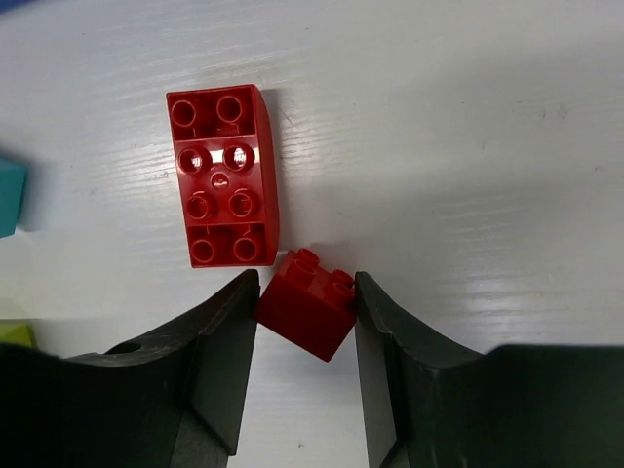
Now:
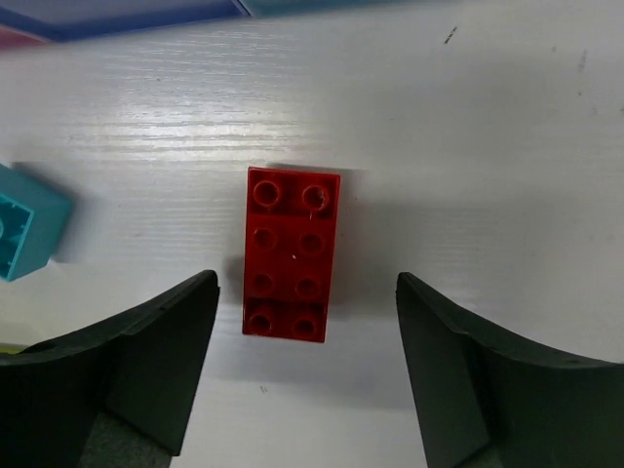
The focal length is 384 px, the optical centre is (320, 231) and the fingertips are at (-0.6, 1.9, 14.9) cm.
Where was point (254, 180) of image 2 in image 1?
[172, 103]
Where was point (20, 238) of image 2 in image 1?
out of view
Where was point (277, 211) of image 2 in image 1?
[200, 132]
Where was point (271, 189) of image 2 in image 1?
[190, 111]
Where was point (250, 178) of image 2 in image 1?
[168, 103]
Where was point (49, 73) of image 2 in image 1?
out of view
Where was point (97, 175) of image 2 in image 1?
[46, 138]
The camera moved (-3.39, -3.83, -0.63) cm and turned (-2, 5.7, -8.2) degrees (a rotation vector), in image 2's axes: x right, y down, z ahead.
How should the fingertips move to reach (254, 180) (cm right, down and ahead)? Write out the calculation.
Match in image 1: (172, 103)
Lens distortion: small
Corrected for the turn = (172, 103) rotated by (2, -5.7, 8.2) degrees = (146, 58)
Disparity in y = 58 - 180 = -122 px
Pixels from centre = 58 - 231 = -173 px
Depth = (focal length * move down - pixels from centre * move ahead) / disparity = (384 * (-3.83) - (-173) * (-0.63)) / (-122) = (-1470.72 - 108.99) / (-122) = -1579.71 / (-122) = 12.9 cm
Right of the camera = (x - centre x) * depth / focal length = (254 - 320) * 12.9 / 384 = -2.2 cm
Down from the camera = (y - centre y) * depth / focal length = (180 - 231) * 12.9 / 384 = -1.7 cm
Offset = (right, down, depth) - fingertips = (-2.2, -1.7, 12.9) - (-0.6, 1.9, 14.9) = (-1.6, -3.6, -2.0) cm
Between the fingers? no
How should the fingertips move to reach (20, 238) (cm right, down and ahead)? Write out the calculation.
Match in image 1: out of view, so can't triangulate
Depth ≈ 13.8 cm
Right of the camera = (x - centre x) * depth / focal length = (20 - 320) * 13.8 / 384 = -10.8 cm
Down from the camera = (y - centre y) * depth / focal length = (238 - 231) * 13.8 / 384 = 0.3 cm
Offset = (right, down, depth) - fingertips = (-10.8, 0.3, 13.8) - (-0.6, 1.9, 14.9) = (-10.2, -1.6, -1.1) cm
Between the fingers? no
